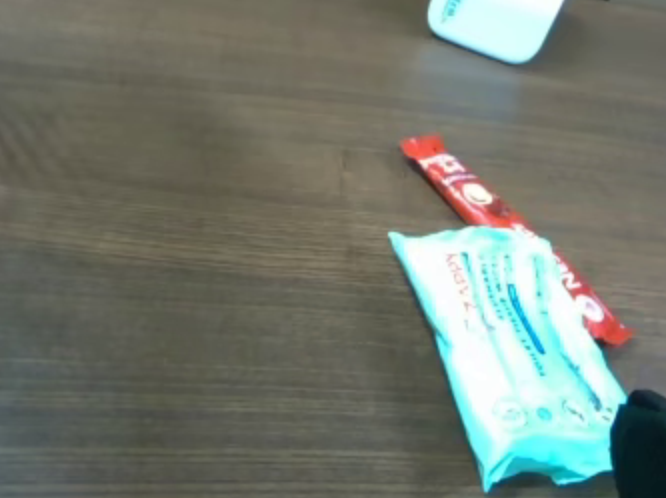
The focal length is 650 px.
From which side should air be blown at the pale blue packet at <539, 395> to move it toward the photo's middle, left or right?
right
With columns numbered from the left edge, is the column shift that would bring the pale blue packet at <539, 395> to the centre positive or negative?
negative
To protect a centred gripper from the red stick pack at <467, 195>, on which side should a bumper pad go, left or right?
right
